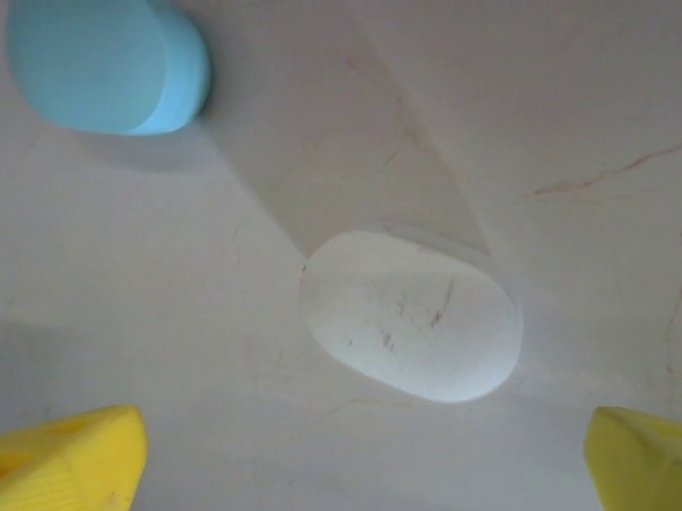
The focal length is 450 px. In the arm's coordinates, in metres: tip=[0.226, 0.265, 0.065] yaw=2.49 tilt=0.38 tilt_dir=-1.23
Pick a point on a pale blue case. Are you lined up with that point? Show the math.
Pale blue case: at (106, 67)
Spot straight below the gripper: (403, 363)
Gap right in the image ~ -0.083 m
Gap up in the image ~ 0.080 m
Image right, in the arm's axes = (cos(yaw), sin(yaw)) = (cos(2.49), sin(2.49)) = (-0.795, 0.606)
Image up, in the arm's axes = (-sin(yaw), cos(yaw)) = (-0.606, -0.795)
Move = gap right * image right + gap up * image up = -0.083 * (-0.795, 0.606) + 0.080 * (-0.606, -0.795) = (0.018, -0.114) m
Target = tip + move = (0.226, 0.265) + (0.018, -0.114) = (0.244, 0.151) m
Distance to move = sqrt(0.018**2 + (-0.114)**2) = 0.115 m
Lined up (within 0.02 m)? 0.115 >= 0.02, so no
